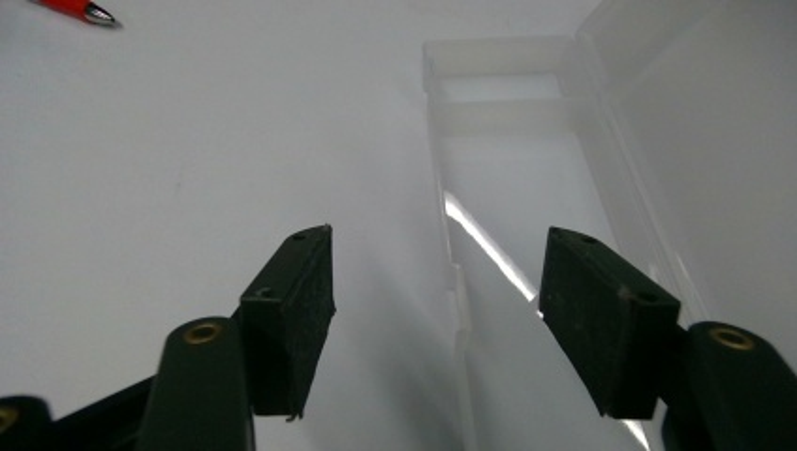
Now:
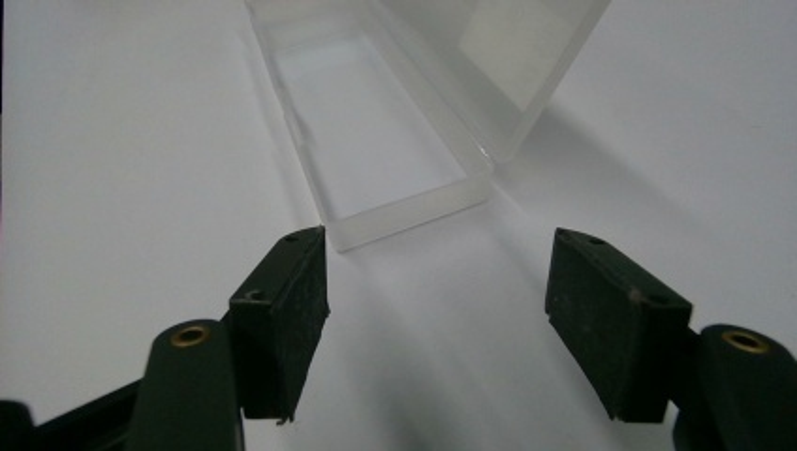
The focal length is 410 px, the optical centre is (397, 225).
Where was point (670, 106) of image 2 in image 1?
hidden
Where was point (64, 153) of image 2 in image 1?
out of view
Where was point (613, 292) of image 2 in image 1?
on the gripper
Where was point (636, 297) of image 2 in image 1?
on the gripper
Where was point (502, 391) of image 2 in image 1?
out of view
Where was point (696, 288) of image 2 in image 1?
out of view
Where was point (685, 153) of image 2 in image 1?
hidden
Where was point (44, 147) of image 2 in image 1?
out of view
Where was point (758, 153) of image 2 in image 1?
hidden
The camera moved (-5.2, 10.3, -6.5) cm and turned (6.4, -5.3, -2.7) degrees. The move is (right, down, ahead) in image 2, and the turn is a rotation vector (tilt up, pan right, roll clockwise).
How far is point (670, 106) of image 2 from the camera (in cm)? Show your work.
Same point in image 1: hidden, so can't triangulate
Estimated depth: about 20.3 cm
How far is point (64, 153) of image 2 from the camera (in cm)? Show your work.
Same point in image 1: out of view, so can't triangulate
Estimated depth: about 21.3 cm
